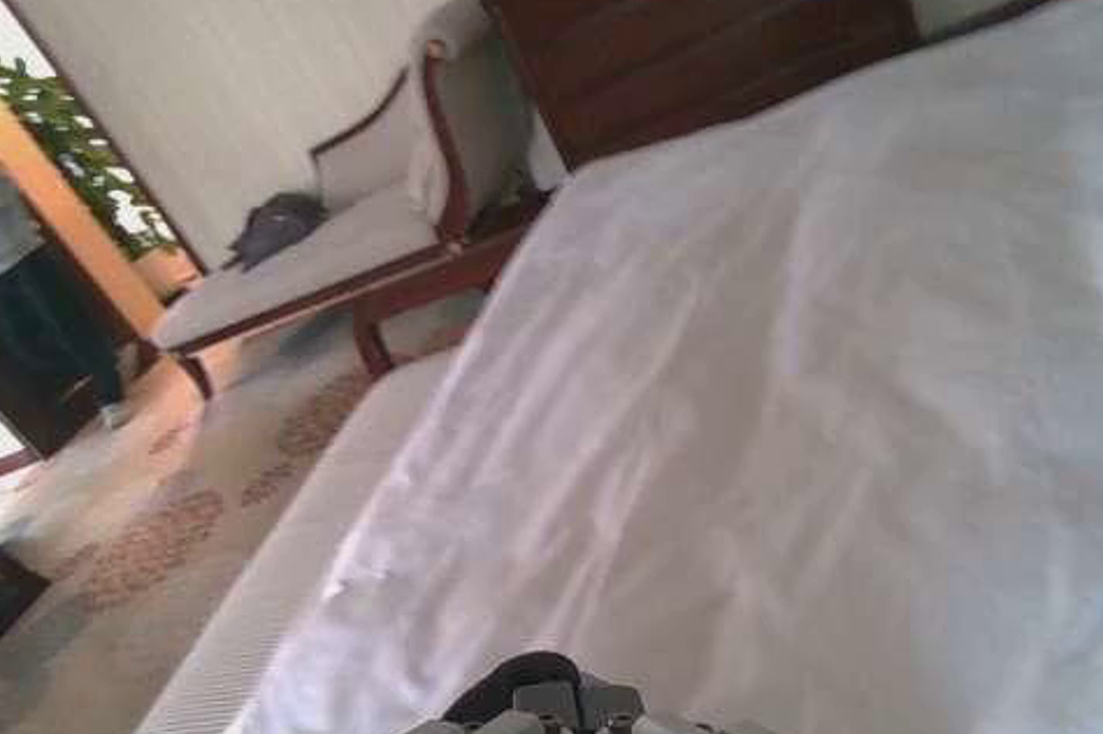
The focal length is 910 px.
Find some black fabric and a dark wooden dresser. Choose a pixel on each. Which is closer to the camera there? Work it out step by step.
Black fabric: pixel (40, 317), depth ≈ 444.1 cm
Dark wooden dresser: pixel (649, 33), depth ≈ 269.2 cm
Comparison: 269.2 < 444.1
Answer: dark wooden dresser
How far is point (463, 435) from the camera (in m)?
1.063
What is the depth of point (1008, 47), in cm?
117.0
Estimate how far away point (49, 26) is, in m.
3.759
